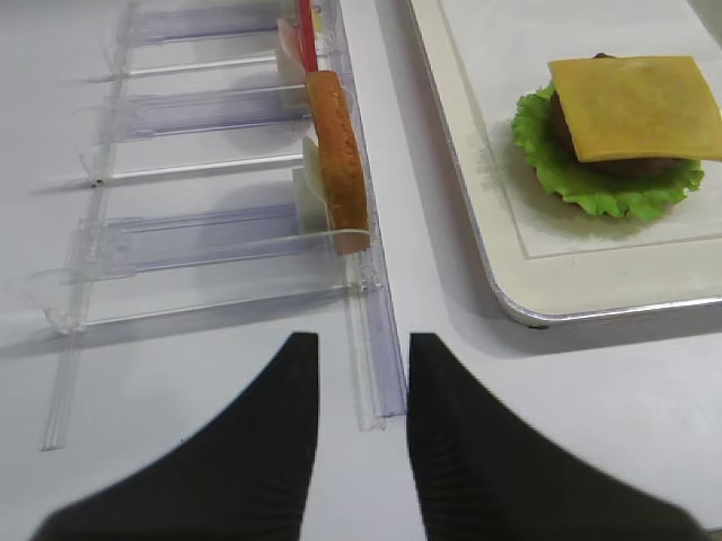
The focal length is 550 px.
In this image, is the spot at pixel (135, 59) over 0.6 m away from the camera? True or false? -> false
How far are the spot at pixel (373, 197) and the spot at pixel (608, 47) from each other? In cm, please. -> approx. 23.2 cm
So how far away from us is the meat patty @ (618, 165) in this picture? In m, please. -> approx. 0.322 m
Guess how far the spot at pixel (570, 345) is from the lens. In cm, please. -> approx. 30.0 cm
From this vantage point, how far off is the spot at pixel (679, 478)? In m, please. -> approx. 0.262 m
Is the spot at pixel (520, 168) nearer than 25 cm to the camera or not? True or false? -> false
